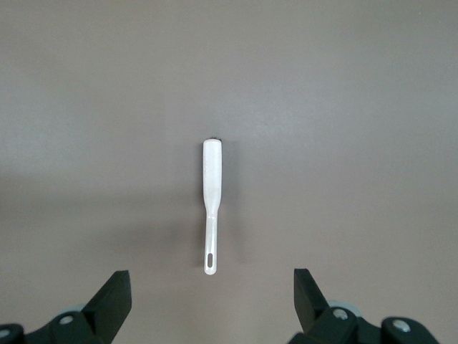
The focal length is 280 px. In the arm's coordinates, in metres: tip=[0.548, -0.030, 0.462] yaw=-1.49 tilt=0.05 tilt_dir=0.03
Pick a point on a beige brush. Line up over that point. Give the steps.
Beige brush: pixel (212, 193)
Going straight down, the gripper lands at: (223, 185)
Error right in the picture ≈ -0.024 m
Error up in the picture ≈ -0.012 m
Picture right, in the arm's axes = (cos(yaw), sin(yaw)) = (cos(-1.49), sin(-1.49)) = (0.081, -0.997)
Picture up, in the arm's axes = (-sin(yaw), cos(yaw)) = (0.997, 0.081)
Move = error right × picture right + error up × picture up = -0.024 × (0.081, -0.997) + (-0.012) × (0.997, 0.081) = (-0.014, 0.023) m
Target = tip + move = (0.548, -0.030) + (-0.014, 0.023) = (0.534, -0.007) m
Length of the move = √((-0.014)² + 0.023²) = 0.027 m
Already lined up (within 0.02 m)? 0.027 ≥ 0.02, so no
